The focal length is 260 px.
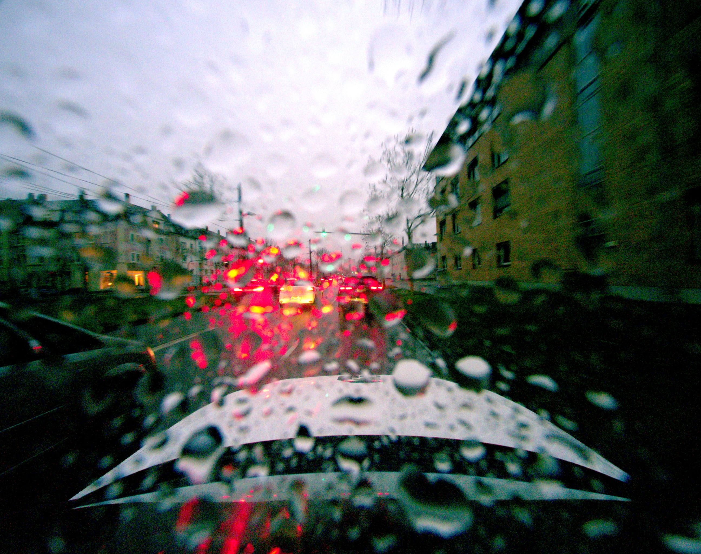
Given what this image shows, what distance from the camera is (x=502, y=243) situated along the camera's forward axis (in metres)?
17.5

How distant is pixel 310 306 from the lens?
39.0 feet

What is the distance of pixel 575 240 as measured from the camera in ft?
37.2

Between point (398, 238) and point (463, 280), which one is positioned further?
point (398, 238)

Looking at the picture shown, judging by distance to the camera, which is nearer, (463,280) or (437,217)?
(437,217)

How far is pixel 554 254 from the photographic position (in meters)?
12.6

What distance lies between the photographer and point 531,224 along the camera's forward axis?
14.1 metres

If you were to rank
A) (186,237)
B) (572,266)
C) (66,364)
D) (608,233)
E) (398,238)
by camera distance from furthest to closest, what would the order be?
1. (186,237)
2. (398,238)
3. (572,266)
4. (608,233)
5. (66,364)

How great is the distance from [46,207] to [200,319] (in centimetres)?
6068

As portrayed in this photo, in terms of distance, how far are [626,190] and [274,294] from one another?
13.8 metres

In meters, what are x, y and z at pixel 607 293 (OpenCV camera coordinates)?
(9.58, 0.68, 9.99)

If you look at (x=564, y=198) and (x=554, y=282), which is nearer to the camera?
(x=564, y=198)

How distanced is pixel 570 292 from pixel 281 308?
12.9 m

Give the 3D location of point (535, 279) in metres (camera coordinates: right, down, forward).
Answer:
(9.61, 0.22, 14.03)

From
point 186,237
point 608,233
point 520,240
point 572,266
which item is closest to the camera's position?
point 608,233

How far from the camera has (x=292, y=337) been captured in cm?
1165

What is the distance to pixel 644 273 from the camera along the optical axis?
8687mm

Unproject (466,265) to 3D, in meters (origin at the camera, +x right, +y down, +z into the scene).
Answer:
(9.57, -0.82, 22.50)

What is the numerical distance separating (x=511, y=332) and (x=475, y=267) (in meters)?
17.2

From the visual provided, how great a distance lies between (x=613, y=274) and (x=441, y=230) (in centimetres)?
2019

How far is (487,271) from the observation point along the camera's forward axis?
1902 centimetres

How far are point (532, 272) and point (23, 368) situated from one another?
56.3ft

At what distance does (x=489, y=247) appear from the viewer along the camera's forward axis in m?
18.6
